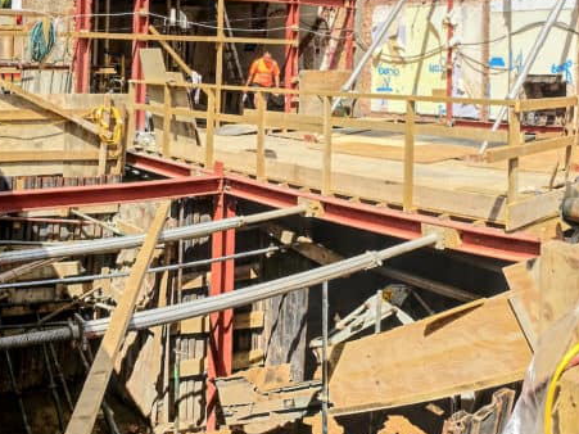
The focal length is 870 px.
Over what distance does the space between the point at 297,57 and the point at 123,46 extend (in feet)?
13.5

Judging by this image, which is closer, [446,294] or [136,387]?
[446,294]

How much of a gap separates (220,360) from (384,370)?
18.7 ft

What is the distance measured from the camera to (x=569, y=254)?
3693mm

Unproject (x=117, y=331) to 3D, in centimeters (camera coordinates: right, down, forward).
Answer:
(-119, 80, 599)

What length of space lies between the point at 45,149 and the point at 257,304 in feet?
12.0

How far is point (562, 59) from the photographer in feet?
69.5

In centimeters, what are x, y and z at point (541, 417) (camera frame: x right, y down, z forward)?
(101, 81, 355)

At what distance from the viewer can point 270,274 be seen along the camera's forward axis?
1181cm

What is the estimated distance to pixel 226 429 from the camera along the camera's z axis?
11403 millimetres

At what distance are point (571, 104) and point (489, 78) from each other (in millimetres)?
15072

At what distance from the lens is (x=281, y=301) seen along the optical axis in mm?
11815

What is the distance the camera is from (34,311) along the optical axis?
566 inches

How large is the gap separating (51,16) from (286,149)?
662cm

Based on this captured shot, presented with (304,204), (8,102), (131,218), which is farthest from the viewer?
(131,218)

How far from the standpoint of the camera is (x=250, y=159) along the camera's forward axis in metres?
10.9

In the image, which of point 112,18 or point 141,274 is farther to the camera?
point 112,18

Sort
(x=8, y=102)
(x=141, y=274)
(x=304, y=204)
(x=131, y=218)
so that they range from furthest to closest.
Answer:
(x=131, y=218)
(x=8, y=102)
(x=304, y=204)
(x=141, y=274)

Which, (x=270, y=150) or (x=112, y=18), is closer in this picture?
(x=270, y=150)

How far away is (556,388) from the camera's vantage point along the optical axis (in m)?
3.49

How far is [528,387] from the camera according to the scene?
3649 millimetres

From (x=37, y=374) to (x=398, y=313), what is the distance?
22.4 feet

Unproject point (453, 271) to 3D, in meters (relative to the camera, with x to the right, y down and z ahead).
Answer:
(1.95, 0.65, 10.50)
